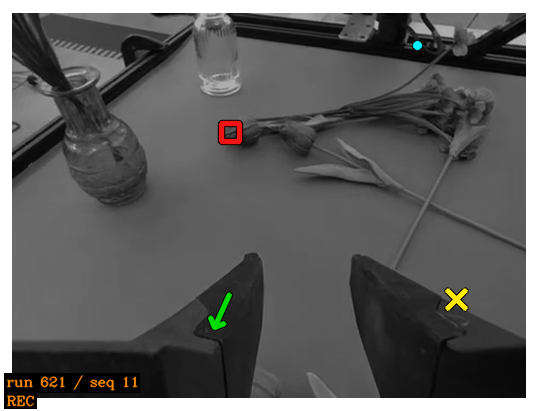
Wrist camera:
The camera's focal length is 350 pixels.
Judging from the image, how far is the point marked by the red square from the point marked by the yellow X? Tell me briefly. ~30 cm
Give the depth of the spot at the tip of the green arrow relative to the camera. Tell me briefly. Around 6 cm.
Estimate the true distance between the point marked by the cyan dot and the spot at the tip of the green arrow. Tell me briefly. Somewhere around 65 cm.
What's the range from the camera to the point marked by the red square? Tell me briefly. 42 cm, roughly.
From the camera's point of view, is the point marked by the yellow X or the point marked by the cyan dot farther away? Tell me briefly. Probably the point marked by the cyan dot.
